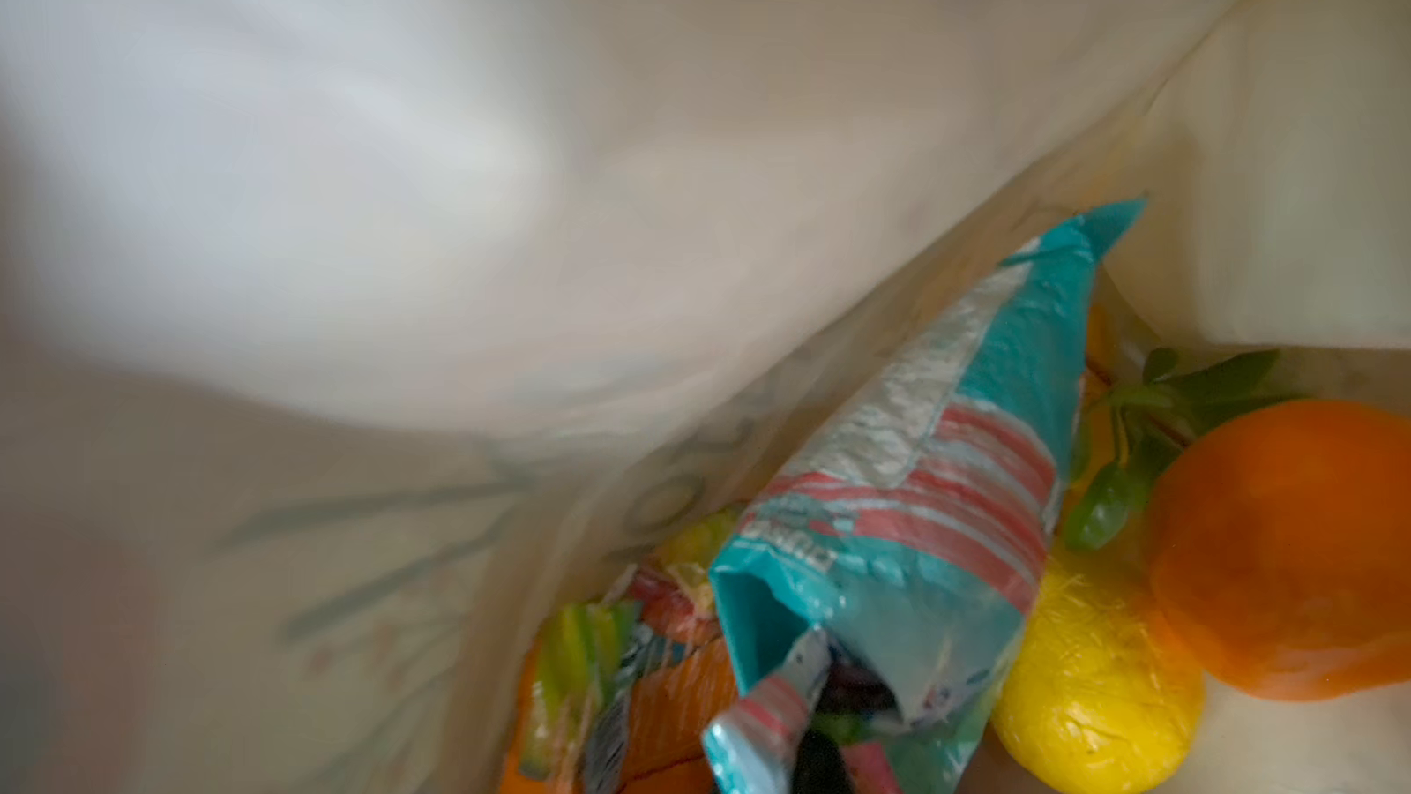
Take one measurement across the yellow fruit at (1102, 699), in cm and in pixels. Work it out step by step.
True span ~ 5.3 cm
Opposite edges: (1068, 793), (1144, 586)
Span in pixels = sqrt((1144 - 1068)**2 + (793 - 586)**2) = 221 px
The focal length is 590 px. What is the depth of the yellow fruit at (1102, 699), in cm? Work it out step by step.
Depth = focal length * true span / span in pixels = 590 * 5.3 / 221 = 14.1 cm
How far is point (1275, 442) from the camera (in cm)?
12.1
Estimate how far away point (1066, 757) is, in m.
0.146
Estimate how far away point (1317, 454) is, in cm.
11.6
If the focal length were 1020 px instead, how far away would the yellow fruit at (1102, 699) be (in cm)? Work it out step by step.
Depth = focal length * true span / span in pixels = 1020 * 5.3 / 221 = 24.5 cm
